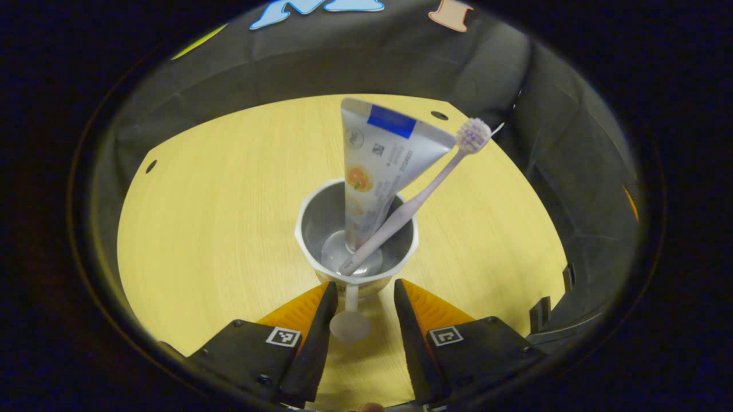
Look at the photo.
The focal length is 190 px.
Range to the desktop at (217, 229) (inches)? 8.2 in
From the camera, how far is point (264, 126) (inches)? 12.4 in
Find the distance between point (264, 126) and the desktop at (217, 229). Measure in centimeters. 26.4 cm
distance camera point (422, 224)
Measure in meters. 0.248 m
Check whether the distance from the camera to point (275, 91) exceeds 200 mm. Yes
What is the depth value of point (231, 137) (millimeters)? 296 mm
